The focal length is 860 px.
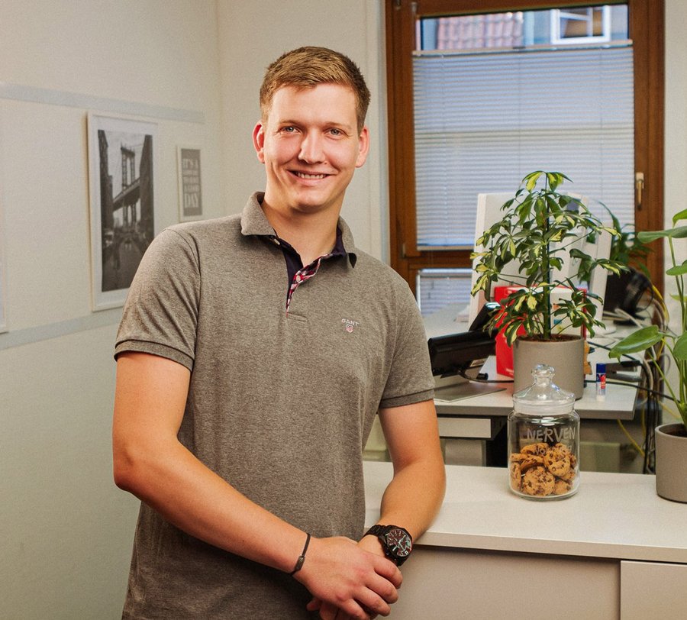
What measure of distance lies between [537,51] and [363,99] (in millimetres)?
3383

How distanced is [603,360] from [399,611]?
1660 mm

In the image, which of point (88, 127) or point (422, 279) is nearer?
point (88, 127)

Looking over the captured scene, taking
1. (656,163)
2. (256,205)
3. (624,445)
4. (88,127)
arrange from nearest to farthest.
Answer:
(256,205) → (624,445) → (88,127) → (656,163)

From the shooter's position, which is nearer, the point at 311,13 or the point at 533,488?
the point at 533,488

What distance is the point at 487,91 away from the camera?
15.4 ft

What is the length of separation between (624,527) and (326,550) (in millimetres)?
530

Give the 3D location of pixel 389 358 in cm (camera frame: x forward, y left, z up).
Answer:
(154, -8, -9)

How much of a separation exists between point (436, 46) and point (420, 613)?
3.79m

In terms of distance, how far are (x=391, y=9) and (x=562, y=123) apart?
111cm

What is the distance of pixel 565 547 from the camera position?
55.3 inches

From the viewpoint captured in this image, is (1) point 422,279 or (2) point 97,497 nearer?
(2) point 97,497

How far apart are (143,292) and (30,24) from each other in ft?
6.45

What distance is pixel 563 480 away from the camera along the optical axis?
1.60 m

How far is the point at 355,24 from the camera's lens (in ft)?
14.9

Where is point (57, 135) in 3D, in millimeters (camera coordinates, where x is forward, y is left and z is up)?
(2949, 980, 598)

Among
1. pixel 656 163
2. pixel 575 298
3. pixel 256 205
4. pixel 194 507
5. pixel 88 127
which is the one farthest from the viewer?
pixel 656 163

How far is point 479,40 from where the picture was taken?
4.68 meters

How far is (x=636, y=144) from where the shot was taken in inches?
178

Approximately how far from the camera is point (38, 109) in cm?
286

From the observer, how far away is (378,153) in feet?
15.1

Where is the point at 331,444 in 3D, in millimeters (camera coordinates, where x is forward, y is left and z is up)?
(1380, 19, -215)

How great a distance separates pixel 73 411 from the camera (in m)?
3.01
